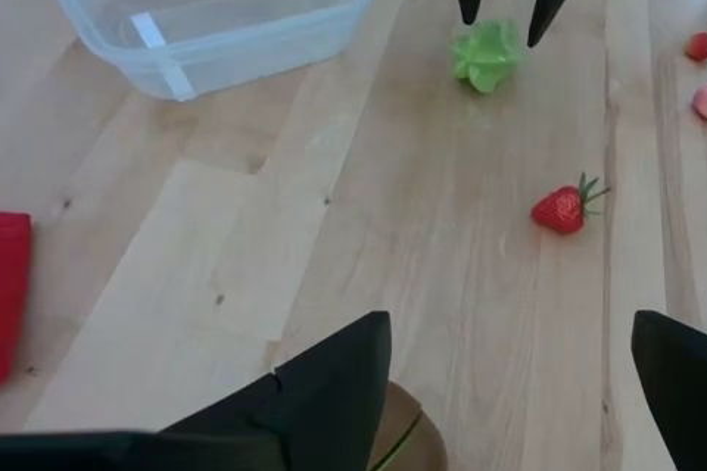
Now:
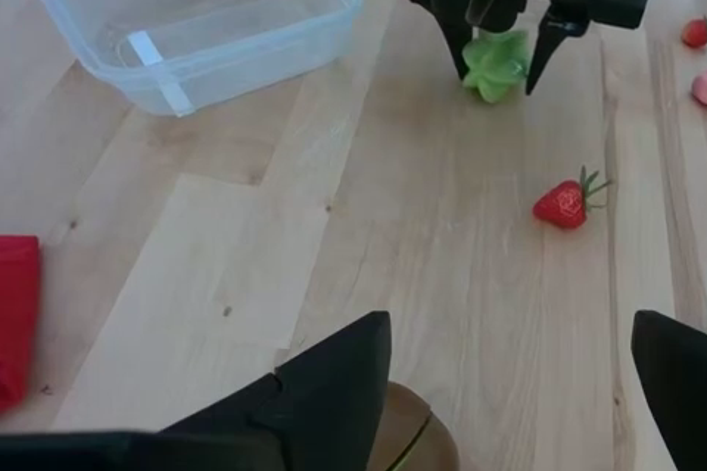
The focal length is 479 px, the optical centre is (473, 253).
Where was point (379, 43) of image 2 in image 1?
[385, 39]
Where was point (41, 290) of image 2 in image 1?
[31, 270]
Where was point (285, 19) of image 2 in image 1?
[291, 10]
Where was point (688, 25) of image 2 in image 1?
[692, 38]
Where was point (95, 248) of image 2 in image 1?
[88, 229]
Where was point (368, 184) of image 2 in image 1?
[368, 179]
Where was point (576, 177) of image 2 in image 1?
[575, 183]
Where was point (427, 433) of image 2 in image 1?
[417, 431]
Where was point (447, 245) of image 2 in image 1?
[443, 244]
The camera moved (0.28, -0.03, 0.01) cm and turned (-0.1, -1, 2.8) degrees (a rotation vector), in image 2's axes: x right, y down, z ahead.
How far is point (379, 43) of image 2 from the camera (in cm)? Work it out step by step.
Same point in image 1: (385, 39)
Lens distortion: small
Corrected for the turn = (385, 39) rotated by (0.1, 1, -2.8) degrees = (383, 43)
Parallax in x = 383 − 379 = 4 px, too small to triangulate
Depth by eye ≈ 37.9 cm
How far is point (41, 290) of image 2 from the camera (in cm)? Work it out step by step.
Same point in image 1: (31, 270)
Lens distortion: small
Corrected for the turn = (31, 270) rotated by (0.1, 1, -2.8) degrees = (48, 290)
Parallax in x = 48 − 41 = 7 px, too small to triangulate
Depth by eye ≈ 24.6 cm
